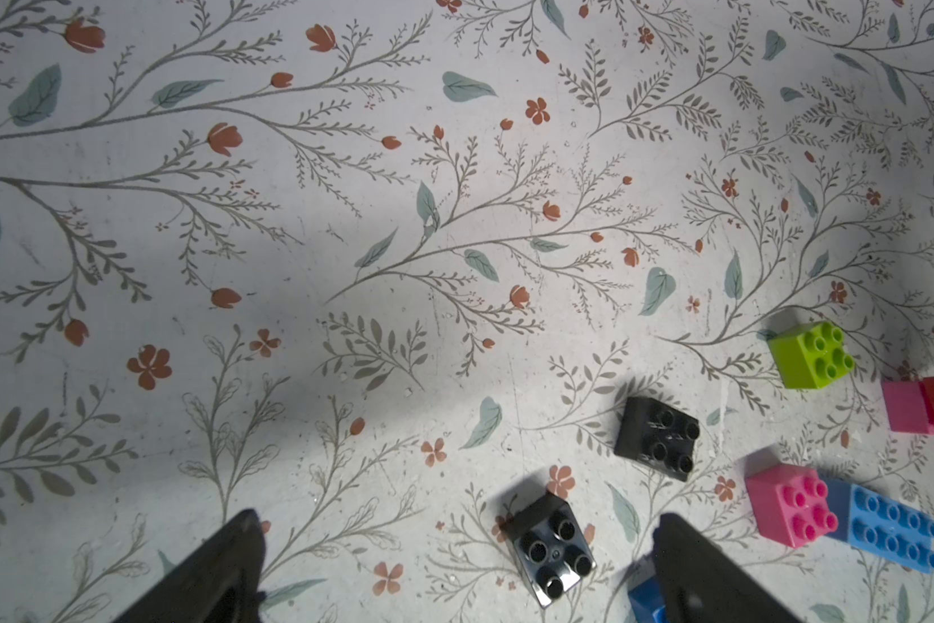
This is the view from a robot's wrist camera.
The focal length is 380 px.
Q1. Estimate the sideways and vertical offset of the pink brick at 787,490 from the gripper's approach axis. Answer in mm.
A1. Right 176 millimeters, down 87 millimeters

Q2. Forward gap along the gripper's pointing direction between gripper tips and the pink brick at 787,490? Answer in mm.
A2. About 84 millimeters

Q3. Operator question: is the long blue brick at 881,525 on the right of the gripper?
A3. Yes

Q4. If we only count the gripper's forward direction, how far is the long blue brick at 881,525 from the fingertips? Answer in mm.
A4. About 84 millimeters

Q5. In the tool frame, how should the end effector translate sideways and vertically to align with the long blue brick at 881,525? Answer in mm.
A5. Right 242 millimeters, down 114 millimeters

